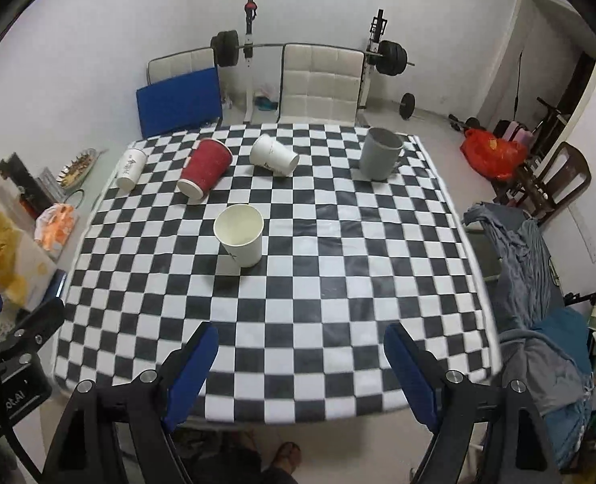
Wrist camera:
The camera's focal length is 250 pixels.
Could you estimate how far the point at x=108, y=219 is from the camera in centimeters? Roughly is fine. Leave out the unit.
45
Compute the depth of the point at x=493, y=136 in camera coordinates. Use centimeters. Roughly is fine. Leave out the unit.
166
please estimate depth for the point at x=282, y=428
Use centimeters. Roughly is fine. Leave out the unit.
81
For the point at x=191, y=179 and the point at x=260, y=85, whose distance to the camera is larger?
point at x=260, y=85
